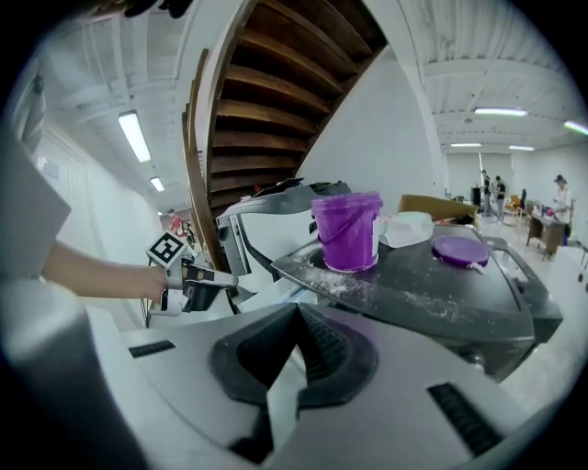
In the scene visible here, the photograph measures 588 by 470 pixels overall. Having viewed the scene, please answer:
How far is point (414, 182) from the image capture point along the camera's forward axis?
1032mm

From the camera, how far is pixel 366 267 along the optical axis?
0.294 meters

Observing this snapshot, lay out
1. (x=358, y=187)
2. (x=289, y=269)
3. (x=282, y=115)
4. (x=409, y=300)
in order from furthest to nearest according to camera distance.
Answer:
(x=358, y=187)
(x=282, y=115)
(x=289, y=269)
(x=409, y=300)

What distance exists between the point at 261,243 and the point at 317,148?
5.028ft

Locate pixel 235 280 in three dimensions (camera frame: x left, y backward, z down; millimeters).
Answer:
(135, -283, 98)

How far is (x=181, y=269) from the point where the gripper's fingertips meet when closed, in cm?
22.6

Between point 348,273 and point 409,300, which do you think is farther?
point 348,273

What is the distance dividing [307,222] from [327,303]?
50.9 centimetres

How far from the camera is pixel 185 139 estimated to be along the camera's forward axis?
3.515 feet

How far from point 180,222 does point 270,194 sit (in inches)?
188.52

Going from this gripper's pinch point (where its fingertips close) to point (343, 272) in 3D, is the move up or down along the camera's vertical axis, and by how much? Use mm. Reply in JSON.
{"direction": "down", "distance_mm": 30}

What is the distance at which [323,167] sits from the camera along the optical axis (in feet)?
5.343

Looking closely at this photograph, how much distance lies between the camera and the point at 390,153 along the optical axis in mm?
1079

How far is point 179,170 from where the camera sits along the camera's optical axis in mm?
2773

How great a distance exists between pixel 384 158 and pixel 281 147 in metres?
1.091

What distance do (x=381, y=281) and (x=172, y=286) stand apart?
391mm

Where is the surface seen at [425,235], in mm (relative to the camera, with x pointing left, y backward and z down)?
(-406, -343, -2)

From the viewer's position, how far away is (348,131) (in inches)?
49.11

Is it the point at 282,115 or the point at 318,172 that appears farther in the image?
the point at 318,172

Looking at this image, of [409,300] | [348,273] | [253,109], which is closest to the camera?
[409,300]

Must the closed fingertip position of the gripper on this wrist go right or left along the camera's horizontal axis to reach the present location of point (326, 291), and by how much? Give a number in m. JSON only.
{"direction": "right", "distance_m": 0.064}

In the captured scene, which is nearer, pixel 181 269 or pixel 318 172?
pixel 181 269

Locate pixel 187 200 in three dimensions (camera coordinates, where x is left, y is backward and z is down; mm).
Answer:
(3875, -4098, -1260)

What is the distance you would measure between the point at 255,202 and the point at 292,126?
1101 mm

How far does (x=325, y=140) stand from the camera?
146.9 cm

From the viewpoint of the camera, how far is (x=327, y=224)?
0.287 meters

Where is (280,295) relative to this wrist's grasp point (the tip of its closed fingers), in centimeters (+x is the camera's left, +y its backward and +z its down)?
(4.1, -28.1, 12.2)
